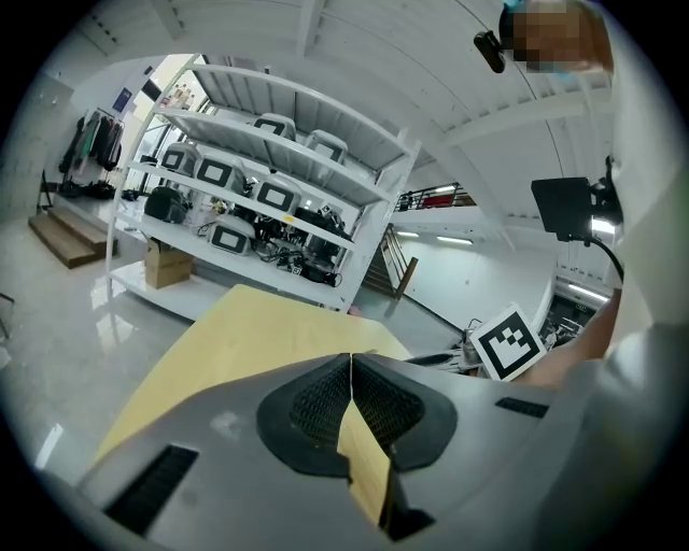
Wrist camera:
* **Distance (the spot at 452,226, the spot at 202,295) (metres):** 5.46
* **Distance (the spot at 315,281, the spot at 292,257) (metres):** 0.28
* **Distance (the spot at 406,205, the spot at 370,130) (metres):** 5.34
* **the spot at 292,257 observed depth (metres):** 1.24
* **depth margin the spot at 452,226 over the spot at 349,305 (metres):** 2.94
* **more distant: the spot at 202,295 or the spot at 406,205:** spot at 406,205
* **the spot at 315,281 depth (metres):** 1.36
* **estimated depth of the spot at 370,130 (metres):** 0.94
